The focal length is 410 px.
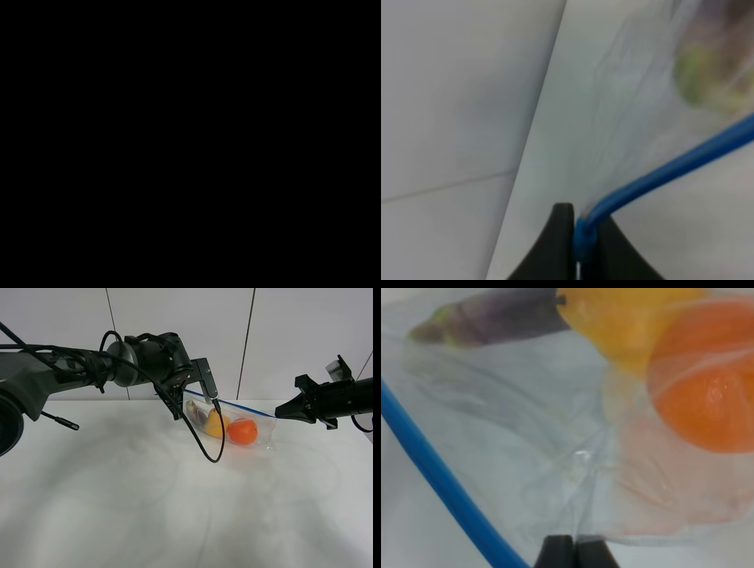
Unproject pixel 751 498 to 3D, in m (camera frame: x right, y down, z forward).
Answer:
(0.092, 0.035, 0.208)

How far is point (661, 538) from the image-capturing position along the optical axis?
0.769 ft

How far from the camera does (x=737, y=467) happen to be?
217 millimetres

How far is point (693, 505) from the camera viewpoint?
225mm

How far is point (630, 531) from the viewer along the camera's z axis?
24.6 centimetres

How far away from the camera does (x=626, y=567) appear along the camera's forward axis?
0.250 meters

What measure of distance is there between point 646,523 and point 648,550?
0.051 feet

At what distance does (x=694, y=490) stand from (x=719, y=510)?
1.7 centimetres

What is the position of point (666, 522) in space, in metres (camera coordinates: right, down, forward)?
(0.056, 0.053, 0.233)

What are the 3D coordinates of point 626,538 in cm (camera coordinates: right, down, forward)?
(3.5, 6.7, 24.7)

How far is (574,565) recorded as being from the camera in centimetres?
9.9

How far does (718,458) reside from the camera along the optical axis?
0.733 ft

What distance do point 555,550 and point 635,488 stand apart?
0.151 m

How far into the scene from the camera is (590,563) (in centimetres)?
9.6

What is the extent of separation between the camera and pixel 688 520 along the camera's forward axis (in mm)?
225

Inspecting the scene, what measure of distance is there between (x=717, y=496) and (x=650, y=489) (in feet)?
0.124
